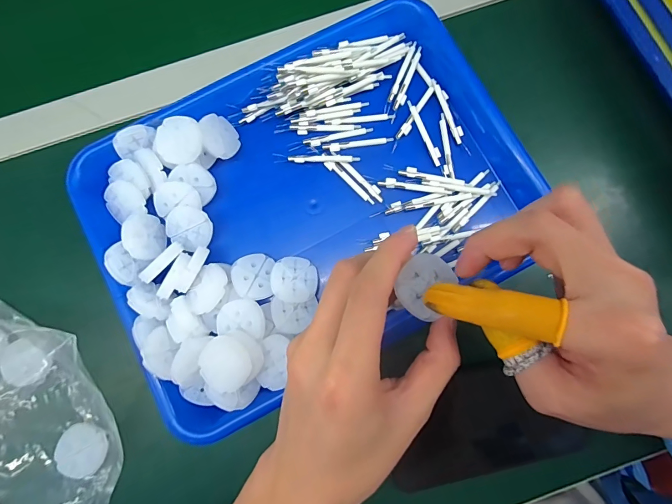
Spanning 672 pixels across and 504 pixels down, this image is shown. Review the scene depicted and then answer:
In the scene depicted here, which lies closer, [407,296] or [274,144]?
[407,296]

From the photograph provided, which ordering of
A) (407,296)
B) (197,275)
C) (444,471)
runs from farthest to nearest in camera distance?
(444,471), (197,275), (407,296)

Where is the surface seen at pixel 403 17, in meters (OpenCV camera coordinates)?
(0.058, -0.201, 0.298)

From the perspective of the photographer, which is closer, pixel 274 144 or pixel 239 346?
pixel 239 346

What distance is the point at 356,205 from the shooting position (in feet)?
0.976

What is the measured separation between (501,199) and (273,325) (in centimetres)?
21.1

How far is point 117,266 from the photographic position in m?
0.274

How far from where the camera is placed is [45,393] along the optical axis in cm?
30.3

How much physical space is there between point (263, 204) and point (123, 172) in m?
0.110

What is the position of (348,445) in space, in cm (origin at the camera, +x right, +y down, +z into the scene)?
(0.6, 8.8, 17.2)

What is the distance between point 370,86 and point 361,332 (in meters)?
0.226

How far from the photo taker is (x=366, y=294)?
0.543 feet

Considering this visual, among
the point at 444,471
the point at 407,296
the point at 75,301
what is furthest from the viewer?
the point at 444,471

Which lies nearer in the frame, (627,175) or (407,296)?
(407,296)

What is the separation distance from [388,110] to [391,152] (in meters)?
0.039

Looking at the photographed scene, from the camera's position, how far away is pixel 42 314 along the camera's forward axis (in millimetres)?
310

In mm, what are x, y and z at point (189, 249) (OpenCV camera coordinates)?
(-115, -3, 292)

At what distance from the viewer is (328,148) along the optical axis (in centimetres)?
30.1

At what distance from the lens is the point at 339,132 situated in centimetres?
30.3

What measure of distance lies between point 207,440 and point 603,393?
24.2cm

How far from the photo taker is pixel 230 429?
272mm

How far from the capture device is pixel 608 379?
15.4 centimetres

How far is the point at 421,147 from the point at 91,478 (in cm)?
36.1
